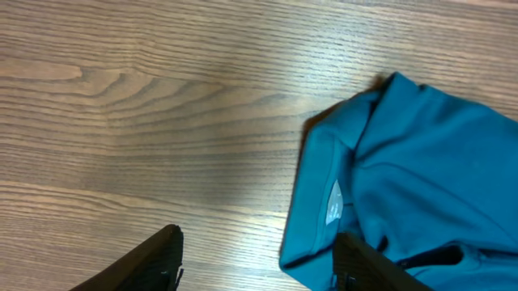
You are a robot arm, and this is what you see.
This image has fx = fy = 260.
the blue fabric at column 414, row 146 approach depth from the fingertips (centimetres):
13
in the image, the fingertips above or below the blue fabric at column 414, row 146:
below
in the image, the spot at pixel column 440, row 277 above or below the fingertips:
below
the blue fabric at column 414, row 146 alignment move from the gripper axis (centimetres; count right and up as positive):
[13, -3]
